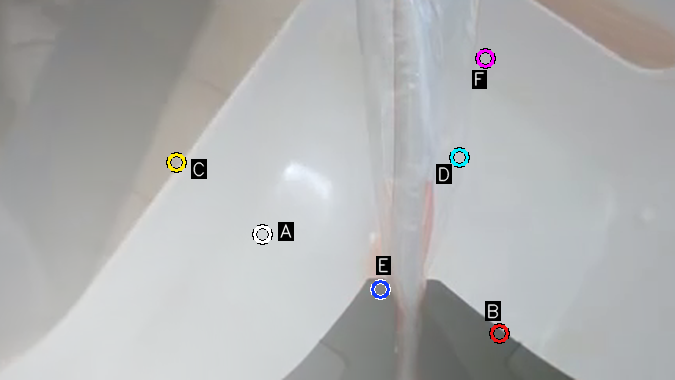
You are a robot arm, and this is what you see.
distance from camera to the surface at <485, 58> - 203 millimeters
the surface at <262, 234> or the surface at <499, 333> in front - the surface at <499, 333>
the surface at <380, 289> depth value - 98 millimeters
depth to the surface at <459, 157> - 196 millimeters
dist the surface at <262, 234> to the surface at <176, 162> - 42 millimeters
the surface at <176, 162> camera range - 191 millimeters
